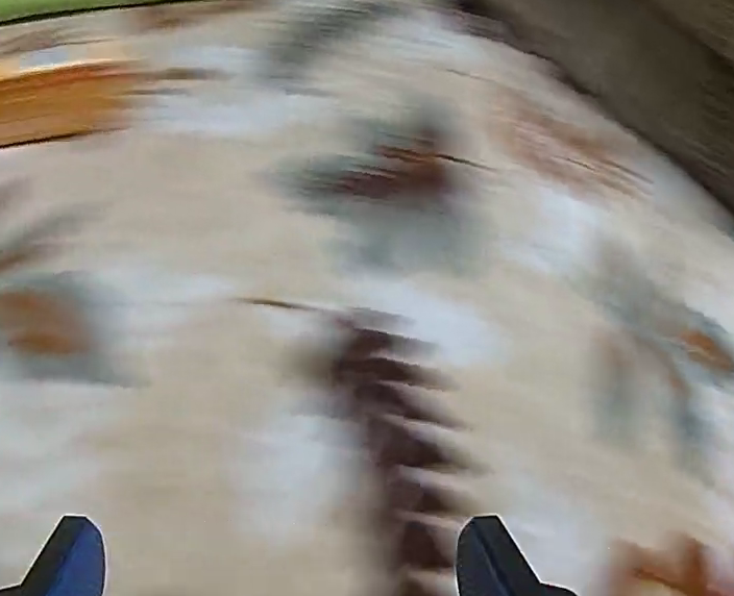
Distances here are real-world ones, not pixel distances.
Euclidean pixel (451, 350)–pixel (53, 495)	0.178 m
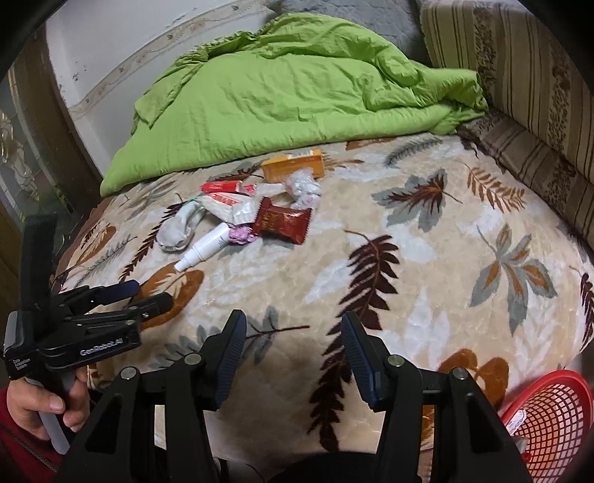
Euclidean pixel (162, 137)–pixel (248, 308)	0.604 m
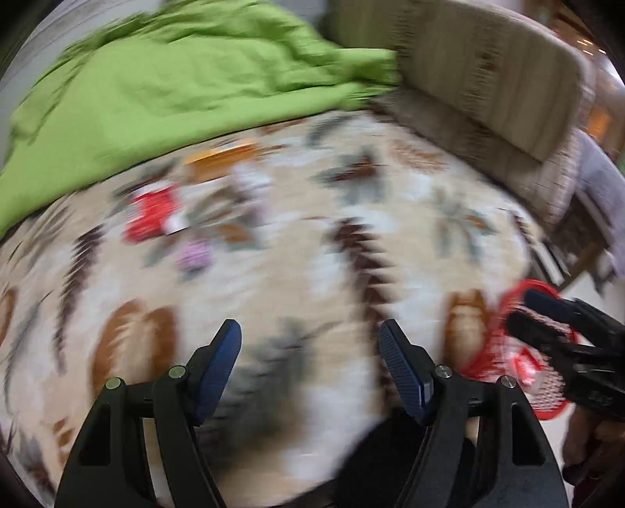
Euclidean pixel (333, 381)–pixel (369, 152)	0.387 m
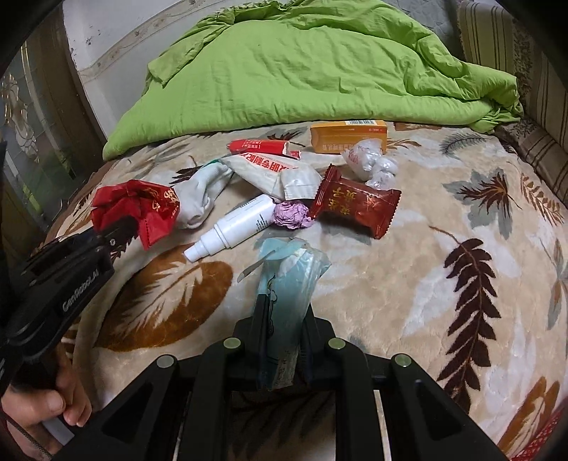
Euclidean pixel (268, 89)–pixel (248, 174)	0.330 m
